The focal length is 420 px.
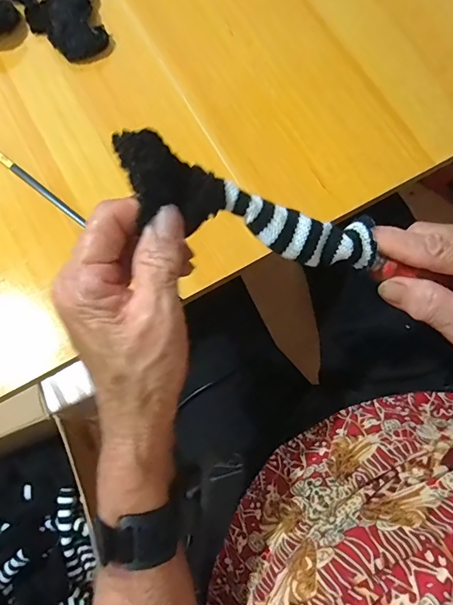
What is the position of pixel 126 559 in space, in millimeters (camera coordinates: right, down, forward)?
(-55, 142, 224)

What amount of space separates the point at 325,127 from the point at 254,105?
0.069 meters

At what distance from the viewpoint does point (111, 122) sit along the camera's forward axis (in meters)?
0.409

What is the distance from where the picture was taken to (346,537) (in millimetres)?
243

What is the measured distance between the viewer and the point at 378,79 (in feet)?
1.360

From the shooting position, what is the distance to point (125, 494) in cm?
22.1

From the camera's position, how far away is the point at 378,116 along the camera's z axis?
15.97 inches

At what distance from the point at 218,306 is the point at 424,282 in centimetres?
20.8

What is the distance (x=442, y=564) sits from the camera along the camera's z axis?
202 mm

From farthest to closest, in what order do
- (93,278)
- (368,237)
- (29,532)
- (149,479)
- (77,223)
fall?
(29,532) → (77,223) → (368,237) → (149,479) → (93,278)

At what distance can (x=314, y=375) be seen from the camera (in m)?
0.469

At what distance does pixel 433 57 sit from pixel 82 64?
33.2 centimetres

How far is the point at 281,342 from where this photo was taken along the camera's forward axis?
0.474 metres

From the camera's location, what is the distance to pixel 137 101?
1.368 feet

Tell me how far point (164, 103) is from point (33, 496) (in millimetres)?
542

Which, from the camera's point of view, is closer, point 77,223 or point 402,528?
point 402,528

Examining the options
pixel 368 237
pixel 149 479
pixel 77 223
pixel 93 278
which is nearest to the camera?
pixel 93 278

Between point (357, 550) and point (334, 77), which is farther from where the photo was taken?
point (334, 77)

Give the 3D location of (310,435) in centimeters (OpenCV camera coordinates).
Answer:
(7.1, 11.3, 35.2)

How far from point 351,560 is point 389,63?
42.0 cm

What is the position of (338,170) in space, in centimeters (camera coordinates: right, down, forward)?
(9.9, -11.6, 38.8)

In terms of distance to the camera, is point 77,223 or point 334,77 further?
point 334,77

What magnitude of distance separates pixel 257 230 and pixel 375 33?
318 mm
